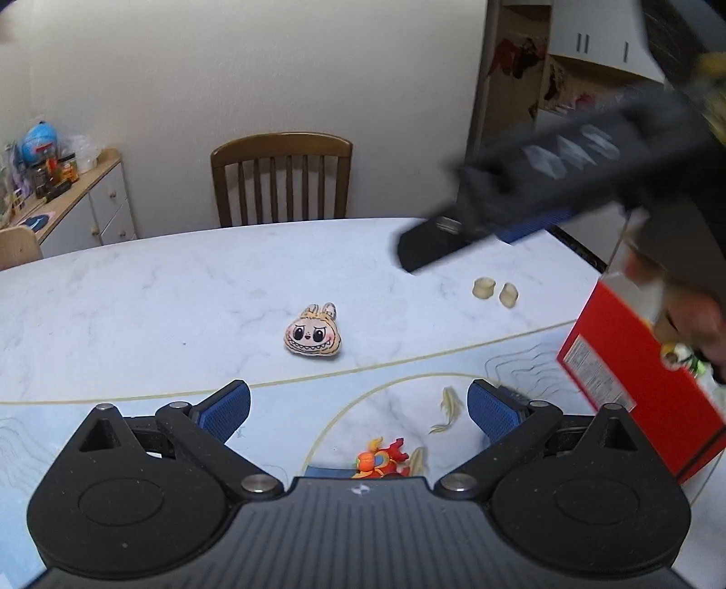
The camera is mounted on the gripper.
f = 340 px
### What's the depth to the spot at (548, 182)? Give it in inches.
In this image, the depth of the spot at (548, 182) is roughly 2.6in.

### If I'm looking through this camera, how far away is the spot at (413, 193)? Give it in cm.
Relative to the camera, the spot at (413, 193) sits at a depth of 132.7cm.

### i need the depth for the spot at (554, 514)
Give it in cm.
The spot at (554, 514) has a depth from the camera of 4.4cm.

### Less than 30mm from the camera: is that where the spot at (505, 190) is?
no

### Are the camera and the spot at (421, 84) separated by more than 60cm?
yes

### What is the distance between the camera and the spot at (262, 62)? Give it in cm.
From where the picture was taken, the spot at (262, 62) is about 84.4cm away.

